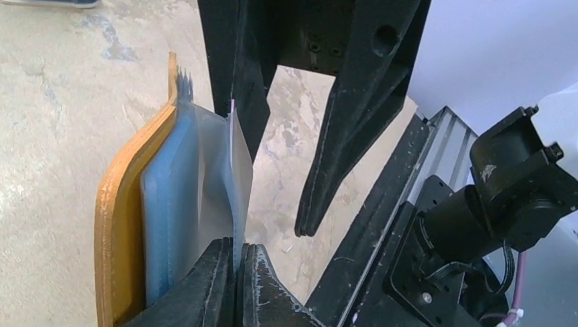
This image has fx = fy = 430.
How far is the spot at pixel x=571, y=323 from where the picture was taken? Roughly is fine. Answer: 50 cm
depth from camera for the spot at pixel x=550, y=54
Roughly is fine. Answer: 59 cm
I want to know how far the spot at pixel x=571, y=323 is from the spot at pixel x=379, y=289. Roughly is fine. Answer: 29 cm
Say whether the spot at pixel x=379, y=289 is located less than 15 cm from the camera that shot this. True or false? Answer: false
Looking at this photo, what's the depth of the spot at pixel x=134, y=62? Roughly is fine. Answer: 36 cm
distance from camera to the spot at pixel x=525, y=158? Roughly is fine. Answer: 34 cm
